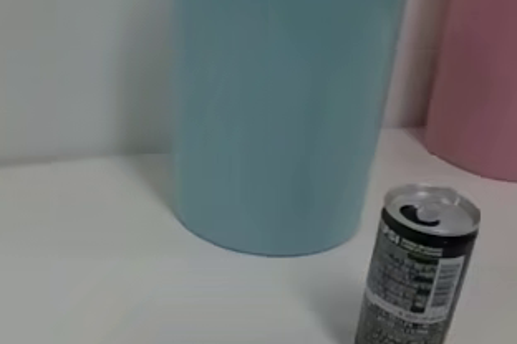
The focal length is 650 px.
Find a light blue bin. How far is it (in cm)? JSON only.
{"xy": [285, 38], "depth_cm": 38.5}
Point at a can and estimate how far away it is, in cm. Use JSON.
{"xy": [421, 255], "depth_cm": 33.1}
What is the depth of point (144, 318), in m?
0.40
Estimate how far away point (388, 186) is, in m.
0.60
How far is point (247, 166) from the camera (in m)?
0.43
